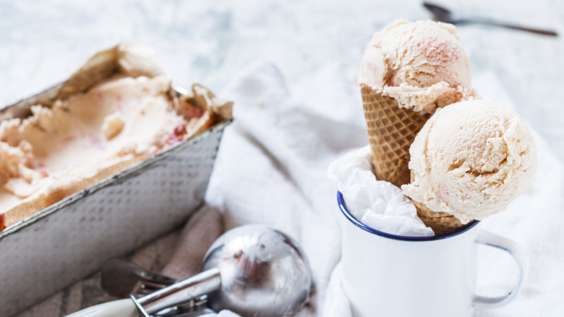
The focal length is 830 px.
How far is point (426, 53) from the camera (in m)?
0.477
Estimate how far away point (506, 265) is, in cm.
59.1
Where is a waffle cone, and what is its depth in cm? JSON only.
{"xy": [390, 135], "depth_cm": 49.4}
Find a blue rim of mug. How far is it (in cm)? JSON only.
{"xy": [396, 236], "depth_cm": 47.9}
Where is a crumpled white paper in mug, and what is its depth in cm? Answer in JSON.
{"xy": [375, 197], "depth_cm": 50.1}
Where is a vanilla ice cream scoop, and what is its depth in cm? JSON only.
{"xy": [471, 159], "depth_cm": 44.4}
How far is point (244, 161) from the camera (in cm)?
70.8
